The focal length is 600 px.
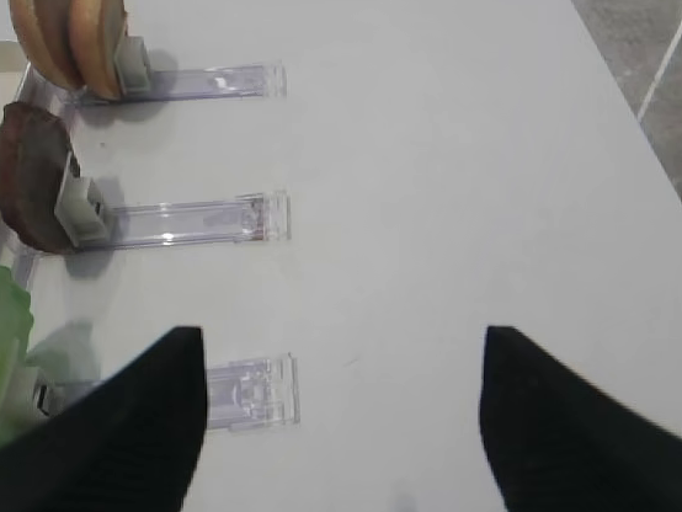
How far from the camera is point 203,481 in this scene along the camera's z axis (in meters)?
0.313

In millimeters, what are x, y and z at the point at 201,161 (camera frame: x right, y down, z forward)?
(-104, -70, 446)

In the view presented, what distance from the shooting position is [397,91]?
489 millimetres

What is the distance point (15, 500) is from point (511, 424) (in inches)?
2.95

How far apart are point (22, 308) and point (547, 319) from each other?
0.296m

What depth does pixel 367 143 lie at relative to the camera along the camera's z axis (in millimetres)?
455

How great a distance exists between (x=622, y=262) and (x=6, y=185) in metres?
0.366

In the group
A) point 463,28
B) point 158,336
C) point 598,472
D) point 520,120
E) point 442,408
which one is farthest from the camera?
point 463,28

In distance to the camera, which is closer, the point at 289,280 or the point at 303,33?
the point at 289,280

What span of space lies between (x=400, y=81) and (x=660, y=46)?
157.4cm

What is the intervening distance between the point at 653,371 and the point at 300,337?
20.1 centimetres

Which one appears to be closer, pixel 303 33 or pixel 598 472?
pixel 598 472

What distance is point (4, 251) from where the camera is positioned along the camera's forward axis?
0.402 m

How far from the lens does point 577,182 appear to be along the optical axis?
1.400ft

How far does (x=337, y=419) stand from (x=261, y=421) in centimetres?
4.2

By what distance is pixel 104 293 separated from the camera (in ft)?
1.250

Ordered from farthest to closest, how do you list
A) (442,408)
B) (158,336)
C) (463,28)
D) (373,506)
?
(463,28) > (158,336) > (442,408) > (373,506)

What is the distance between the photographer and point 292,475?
0.313 metres

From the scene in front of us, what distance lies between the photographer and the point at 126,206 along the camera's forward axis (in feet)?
1.387

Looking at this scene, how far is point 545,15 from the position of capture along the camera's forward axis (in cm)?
54.9

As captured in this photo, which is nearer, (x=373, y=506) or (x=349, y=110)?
(x=373, y=506)

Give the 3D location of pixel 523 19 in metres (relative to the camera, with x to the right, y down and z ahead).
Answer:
(0.167, -0.217, 0.546)

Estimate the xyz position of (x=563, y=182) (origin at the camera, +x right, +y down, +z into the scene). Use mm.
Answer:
(158, -52, 427)
